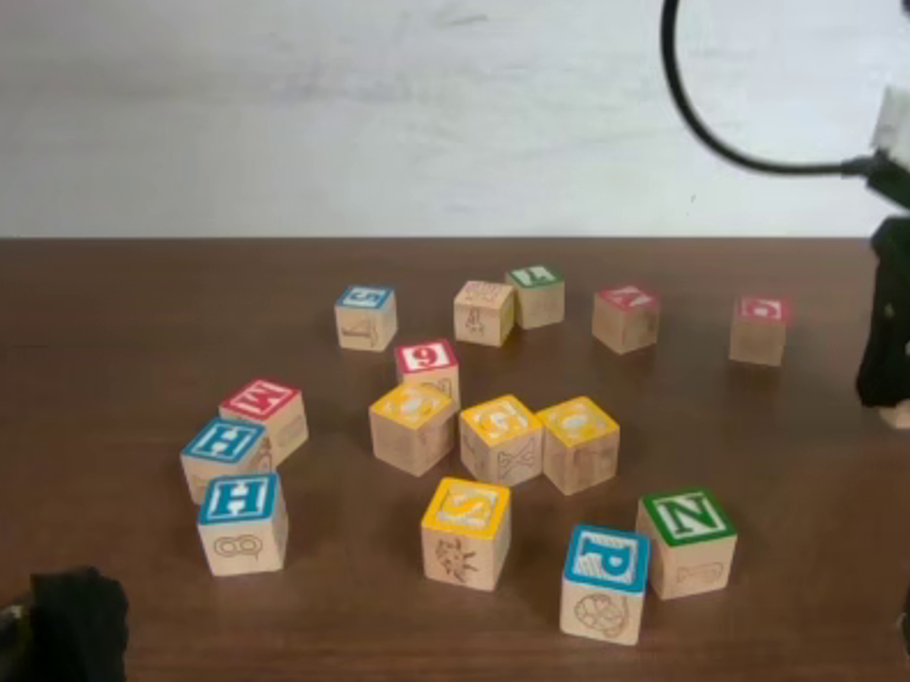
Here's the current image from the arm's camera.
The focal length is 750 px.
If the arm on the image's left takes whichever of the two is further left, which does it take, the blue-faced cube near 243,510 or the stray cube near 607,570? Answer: the blue-faced cube
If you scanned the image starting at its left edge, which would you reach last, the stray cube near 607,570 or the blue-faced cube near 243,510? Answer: the stray cube
